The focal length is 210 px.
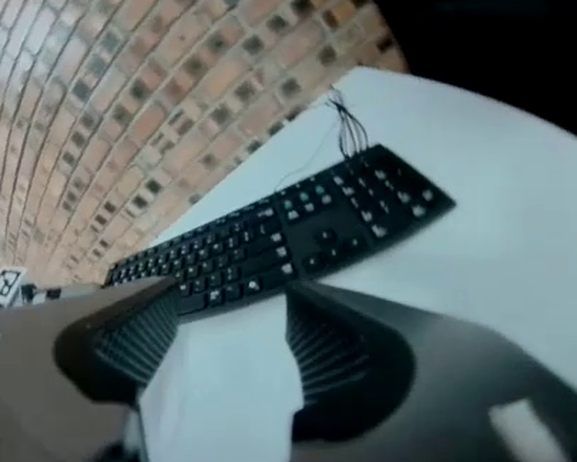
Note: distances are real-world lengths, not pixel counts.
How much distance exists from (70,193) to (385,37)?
0.94 meters

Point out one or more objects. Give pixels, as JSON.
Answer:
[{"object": "keyboard", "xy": [298, 224]}]

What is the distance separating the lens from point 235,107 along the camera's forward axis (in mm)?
402

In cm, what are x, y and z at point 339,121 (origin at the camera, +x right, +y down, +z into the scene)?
(9.6, -18.2, 35.0)

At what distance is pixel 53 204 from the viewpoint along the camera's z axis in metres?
0.43

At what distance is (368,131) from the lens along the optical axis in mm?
294

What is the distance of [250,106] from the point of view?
40.8cm

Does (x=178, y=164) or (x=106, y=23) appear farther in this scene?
(x=178, y=164)

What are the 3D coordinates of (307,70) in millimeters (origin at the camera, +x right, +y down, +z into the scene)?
(57, -329, 383)

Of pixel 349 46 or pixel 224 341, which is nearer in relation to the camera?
pixel 224 341

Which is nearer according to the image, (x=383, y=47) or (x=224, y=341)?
(x=224, y=341)

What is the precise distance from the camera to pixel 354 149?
30.0 cm

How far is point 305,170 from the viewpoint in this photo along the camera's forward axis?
34.7 cm

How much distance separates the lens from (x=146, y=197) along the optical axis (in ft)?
1.65

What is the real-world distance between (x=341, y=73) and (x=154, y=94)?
416mm

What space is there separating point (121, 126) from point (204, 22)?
29.9cm

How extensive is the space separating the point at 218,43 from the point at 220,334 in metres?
0.48

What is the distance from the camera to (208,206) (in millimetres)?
501
